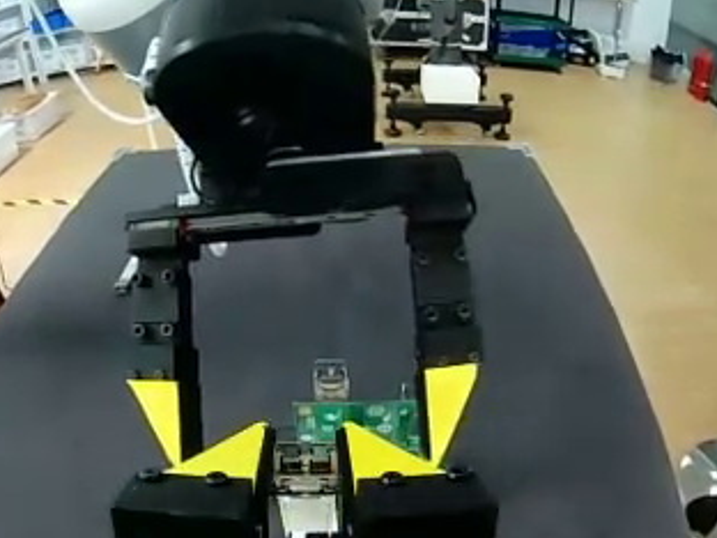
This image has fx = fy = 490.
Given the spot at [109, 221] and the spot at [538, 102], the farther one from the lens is the spot at [538, 102].
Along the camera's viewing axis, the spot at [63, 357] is 41 centimeters out.
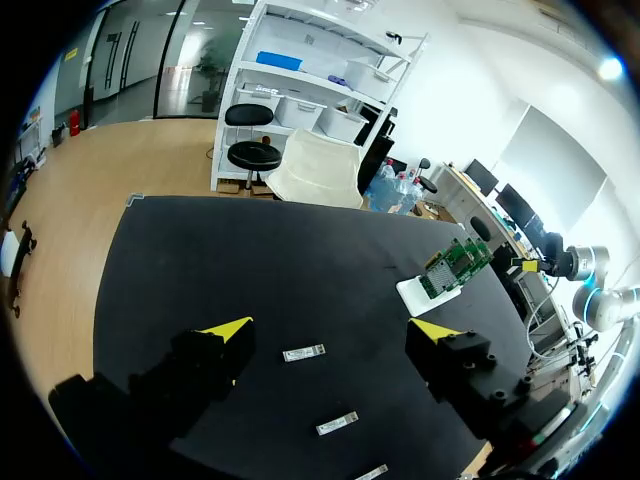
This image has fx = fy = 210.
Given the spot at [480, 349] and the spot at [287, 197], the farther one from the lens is the spot at [287, 197].
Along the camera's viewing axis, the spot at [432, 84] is 165 centimeters out.
